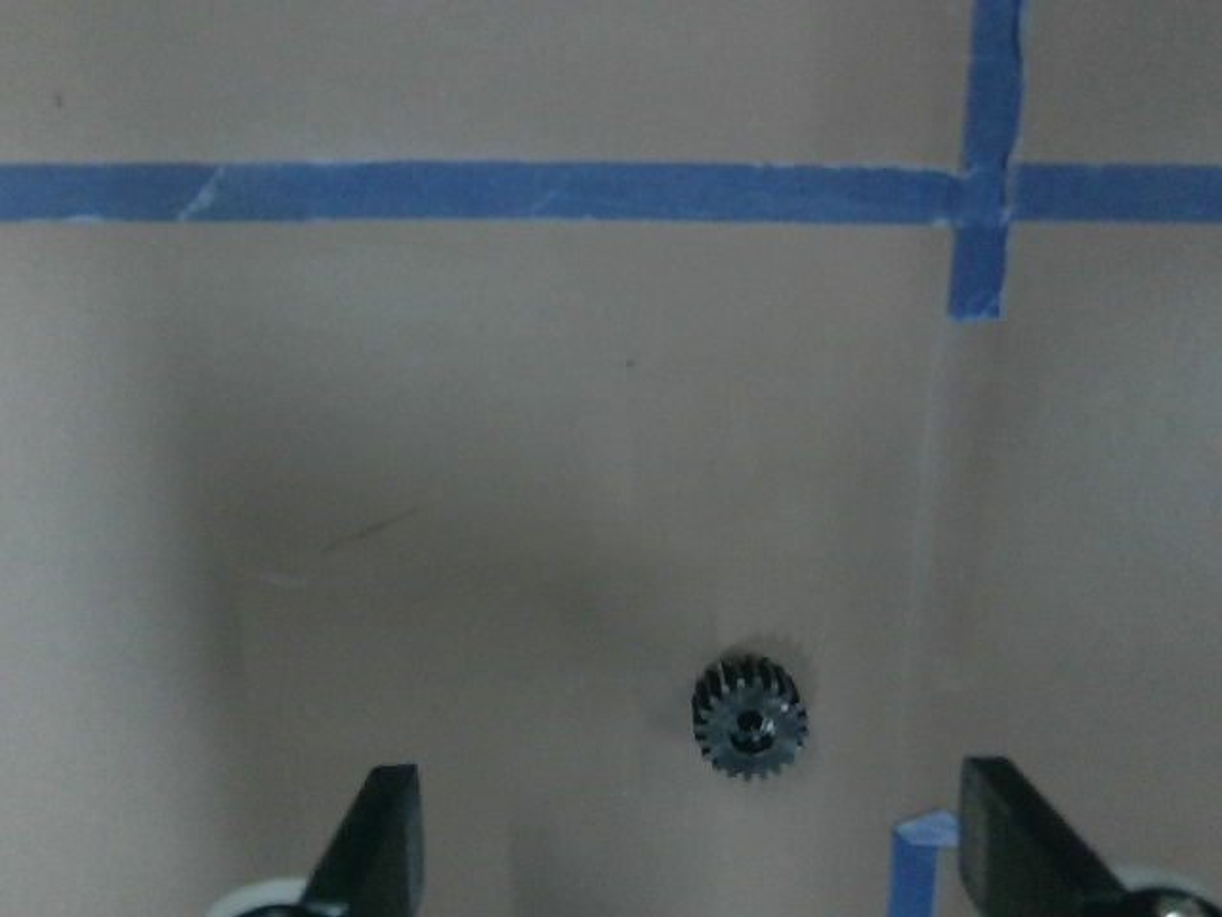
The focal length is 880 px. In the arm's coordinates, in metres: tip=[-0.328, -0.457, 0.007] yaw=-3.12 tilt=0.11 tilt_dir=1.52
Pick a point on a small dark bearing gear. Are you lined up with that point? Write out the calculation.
Small dark bearing gear: at (749, 715)
Going straight down, the gripper lands at: (678, 727)
Offset right in the image ~ 0.013 m
Offset up in the image ~ 0.006 m
Image right, in the arm's axes = (cos(yaw), sin(yaw)) = (cos(-3.12), sin(-3.12)) = (-1.000, -0.022)
Image up, in the arm's axes = (-sin(yaw), cos(yaw)) = (0.022, -1.000)
Move = offset right * image right + offset up * image up = 0.013 * (-1.000, -0.022) + 0.006 * (0.022, -1.000) = (-0.013, -0.006) m
Goal = tip + move = (-0.328, -0.457) + (-0.013, -0.006) = (-0.341, -0.463) m
Length of the move = sqrt((-0.013)**2 + (-0.006)**2) = 0.014 m
Lined up (within 0.02 m)? 0.014 < 0.02, so yes
